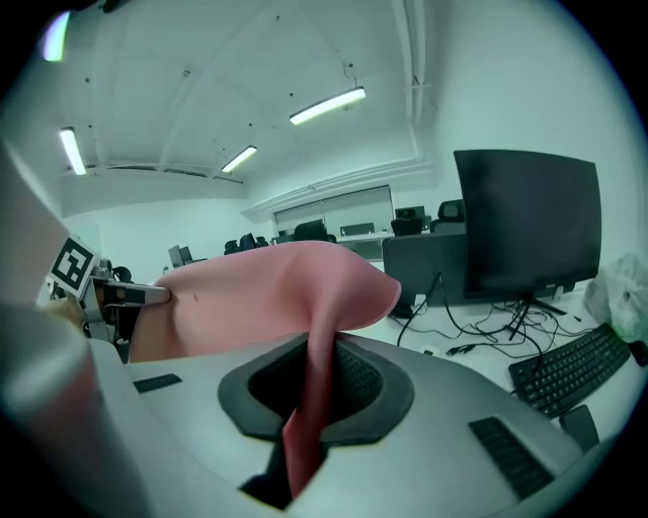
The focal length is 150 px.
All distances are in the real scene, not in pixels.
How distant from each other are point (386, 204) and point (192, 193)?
16.352 ft

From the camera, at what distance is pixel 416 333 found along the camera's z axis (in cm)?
36.8

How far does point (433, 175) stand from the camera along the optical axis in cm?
248.0

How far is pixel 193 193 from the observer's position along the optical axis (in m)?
3.276

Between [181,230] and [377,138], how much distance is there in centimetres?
502.5

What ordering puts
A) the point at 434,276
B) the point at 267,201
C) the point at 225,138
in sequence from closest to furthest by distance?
the point at 434,276, the point at 225,138, the point at 267,201

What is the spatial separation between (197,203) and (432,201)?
18.695 feet

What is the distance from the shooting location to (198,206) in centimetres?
341.0

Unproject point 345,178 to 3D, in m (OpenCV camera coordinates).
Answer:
(0.476, -1.593, 2.938)

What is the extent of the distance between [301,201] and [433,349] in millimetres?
4259

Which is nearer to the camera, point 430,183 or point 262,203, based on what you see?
point 430,183

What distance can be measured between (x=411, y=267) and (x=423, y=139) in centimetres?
341.4

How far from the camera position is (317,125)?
269.4 centimetres

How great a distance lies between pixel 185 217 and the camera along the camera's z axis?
3.104 metres

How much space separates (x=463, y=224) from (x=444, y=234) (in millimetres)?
972

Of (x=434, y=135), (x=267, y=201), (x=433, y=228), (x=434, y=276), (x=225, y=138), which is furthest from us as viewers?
(x=267, y=201)

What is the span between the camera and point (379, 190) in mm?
3197

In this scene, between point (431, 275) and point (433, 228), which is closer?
point (431, 275)

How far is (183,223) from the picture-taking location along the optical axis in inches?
120.21

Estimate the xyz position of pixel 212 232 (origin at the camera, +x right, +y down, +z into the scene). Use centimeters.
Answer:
(-308.7, -65.9, 371.3)

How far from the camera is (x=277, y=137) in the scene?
9.505ft

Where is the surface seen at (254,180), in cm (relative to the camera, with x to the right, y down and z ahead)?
(-219.7, -243.4, 442.1)

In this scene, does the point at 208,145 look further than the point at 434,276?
Yes
